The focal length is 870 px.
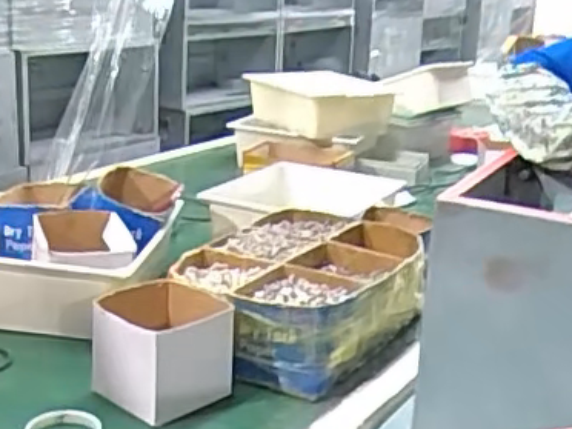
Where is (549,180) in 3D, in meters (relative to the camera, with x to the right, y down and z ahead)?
(0.339, -0.043, 1.129)

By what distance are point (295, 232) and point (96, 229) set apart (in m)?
0.323

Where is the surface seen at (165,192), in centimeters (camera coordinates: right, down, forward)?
(-19.9, -3.5, 142.0)

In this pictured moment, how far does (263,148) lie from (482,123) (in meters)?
0.753

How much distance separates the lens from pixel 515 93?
3.705ft

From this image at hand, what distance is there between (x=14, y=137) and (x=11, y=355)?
1.075m

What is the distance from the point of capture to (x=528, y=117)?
3.682 feet

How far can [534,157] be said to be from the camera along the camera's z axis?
1.125 metres

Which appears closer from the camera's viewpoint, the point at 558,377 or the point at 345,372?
the point at 558,377

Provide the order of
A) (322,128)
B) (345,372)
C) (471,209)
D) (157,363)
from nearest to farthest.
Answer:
(471,209)
(157,363)
(345,372)
(322,128)

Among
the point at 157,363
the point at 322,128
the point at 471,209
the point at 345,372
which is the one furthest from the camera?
the point at 322,128

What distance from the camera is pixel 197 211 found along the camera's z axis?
5.836ft

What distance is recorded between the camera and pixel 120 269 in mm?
1191

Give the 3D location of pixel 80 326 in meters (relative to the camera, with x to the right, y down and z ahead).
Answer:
(-0.289, 0.158, 1.211)

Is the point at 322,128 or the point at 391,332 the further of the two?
the point at 322,128

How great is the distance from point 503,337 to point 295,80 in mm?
1462

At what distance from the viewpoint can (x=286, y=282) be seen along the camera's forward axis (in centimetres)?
116.9

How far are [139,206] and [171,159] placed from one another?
2.849 ft

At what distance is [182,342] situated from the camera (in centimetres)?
101.6

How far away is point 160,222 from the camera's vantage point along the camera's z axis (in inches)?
52.00

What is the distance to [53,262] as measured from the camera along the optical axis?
1194 mm

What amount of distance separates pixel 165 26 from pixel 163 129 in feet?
1.320

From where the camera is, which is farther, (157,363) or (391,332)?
(391,332)
